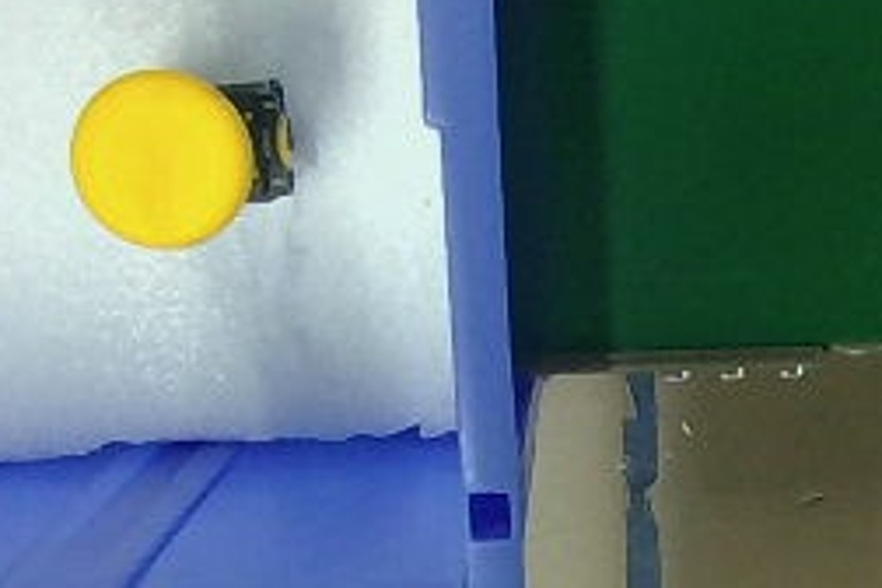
Query: Hey, how wide's the yellow button at (162, 145)? [centimeters] Digits only.
Result: 3.9
Query: the depth at the yellow button at (162, 145)? [centimeters] Digits only.
Result: 35.0
